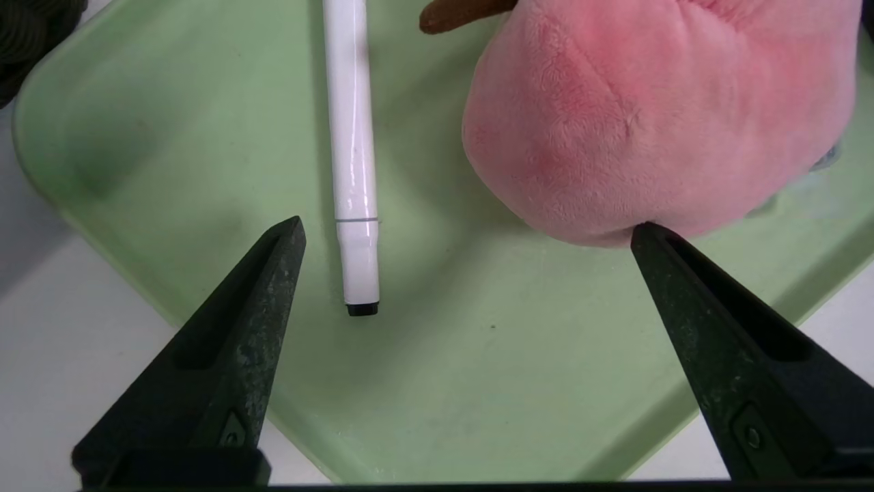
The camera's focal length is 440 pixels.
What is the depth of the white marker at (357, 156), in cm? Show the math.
True span ~ 1.5 cm
Endpoints: (333, 158), (373, 156)
Apparent span = sqrt((373 - 333)**2 + (158 - 156)**2) = 40 px
Depth = focal length * true span / apparent span = 440 * 1.5 / 40 = 16.5 cm
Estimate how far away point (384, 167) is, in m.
0.179
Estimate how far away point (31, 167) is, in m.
0.165
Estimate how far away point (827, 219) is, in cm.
19.9
